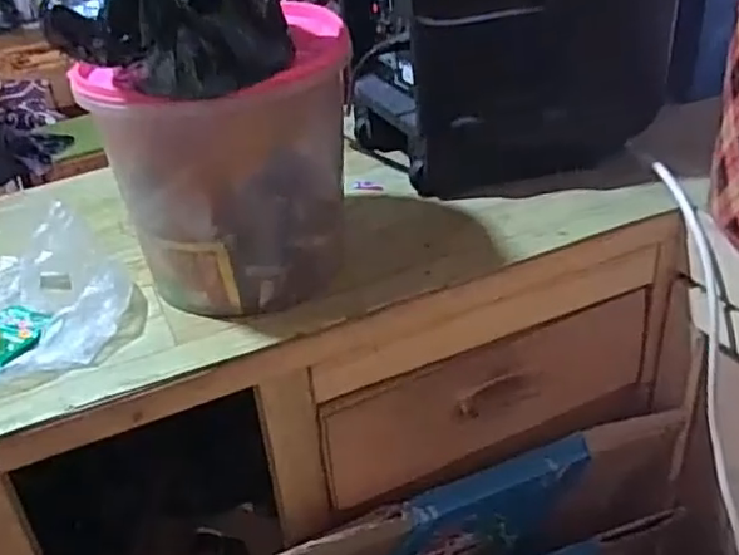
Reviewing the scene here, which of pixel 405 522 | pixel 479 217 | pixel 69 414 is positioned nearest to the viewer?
pixel 69 414

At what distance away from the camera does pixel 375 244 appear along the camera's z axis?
0.848m

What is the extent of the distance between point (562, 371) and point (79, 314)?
1.710 feet

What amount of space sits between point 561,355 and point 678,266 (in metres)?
0.172

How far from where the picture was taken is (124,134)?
646mm

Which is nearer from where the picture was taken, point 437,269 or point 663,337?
point 437,269

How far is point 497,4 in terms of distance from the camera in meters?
1.060

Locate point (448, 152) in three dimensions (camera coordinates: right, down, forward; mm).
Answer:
(92, -147, 903)

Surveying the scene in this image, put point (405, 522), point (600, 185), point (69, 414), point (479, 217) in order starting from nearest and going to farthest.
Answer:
point (69, 414) < point (405, 522) < point (479, 217) < point (600, 185)

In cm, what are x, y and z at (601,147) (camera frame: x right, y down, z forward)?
(29.3, -16.5, 99.1)

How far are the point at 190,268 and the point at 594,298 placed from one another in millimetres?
443

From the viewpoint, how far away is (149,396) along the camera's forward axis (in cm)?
68.6

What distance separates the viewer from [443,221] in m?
0.871

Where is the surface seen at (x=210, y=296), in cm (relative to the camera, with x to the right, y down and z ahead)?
(-15.7, 1.9, 74.1)

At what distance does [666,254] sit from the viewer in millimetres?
890

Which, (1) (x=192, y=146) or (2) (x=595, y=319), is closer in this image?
(1) (x=192, y=146)

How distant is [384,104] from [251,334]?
416mm

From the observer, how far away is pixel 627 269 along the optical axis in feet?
2.885

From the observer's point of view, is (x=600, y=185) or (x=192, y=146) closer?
(x=192, y=146)

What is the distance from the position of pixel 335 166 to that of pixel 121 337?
271 millimetres

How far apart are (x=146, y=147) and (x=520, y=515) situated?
2.083 feet

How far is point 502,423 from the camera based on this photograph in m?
0.845

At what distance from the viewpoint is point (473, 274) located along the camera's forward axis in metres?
0.778
